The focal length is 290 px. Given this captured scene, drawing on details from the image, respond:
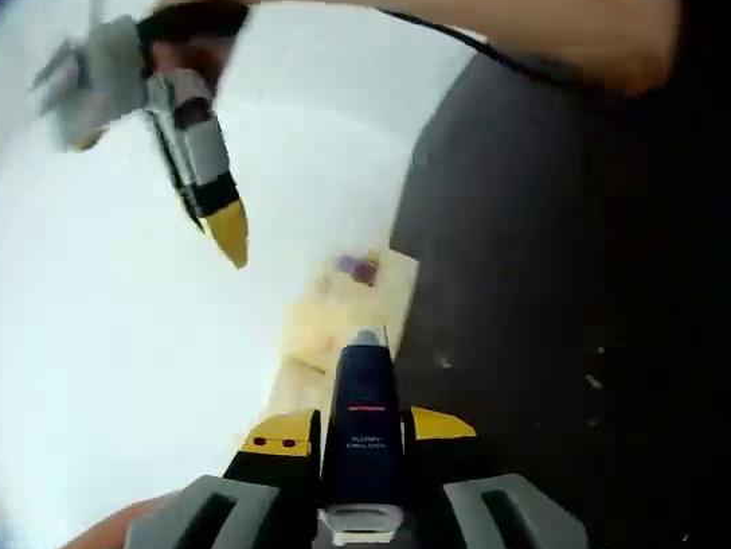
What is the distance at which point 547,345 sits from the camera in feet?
0.475

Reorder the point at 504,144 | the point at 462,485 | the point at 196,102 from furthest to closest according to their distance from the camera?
the point at 504,144, the point at 196,102, the point at 462,485

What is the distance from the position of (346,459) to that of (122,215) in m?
0.726

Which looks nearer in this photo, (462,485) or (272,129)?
(462,485)

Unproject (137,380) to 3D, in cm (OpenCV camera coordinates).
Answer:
(-50.2, 23.1, 44.8)

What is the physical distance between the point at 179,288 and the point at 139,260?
5.13 inches

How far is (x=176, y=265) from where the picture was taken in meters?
0.510

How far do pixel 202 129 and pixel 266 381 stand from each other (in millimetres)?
515

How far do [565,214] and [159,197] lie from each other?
721 millimetres

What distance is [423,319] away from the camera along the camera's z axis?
0.340m

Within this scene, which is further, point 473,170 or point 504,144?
point 473,170

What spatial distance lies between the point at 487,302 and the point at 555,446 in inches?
5.41

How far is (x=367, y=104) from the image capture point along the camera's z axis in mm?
603

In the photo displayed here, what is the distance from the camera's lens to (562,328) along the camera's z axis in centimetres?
13.7

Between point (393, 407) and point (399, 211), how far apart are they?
1.863ft

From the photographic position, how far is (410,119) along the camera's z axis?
24.31 inches

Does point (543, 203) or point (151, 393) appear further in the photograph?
point (151, 393)

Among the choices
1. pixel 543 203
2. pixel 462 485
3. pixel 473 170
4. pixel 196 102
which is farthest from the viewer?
pixel 473 170

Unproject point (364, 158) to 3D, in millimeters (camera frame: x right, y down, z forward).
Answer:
(0, -283, 656)

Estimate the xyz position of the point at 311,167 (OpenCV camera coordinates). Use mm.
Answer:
(-123, -246, 616)

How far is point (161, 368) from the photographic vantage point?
18.50 inches

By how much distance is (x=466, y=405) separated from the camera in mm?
199

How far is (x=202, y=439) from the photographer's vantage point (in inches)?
18.33
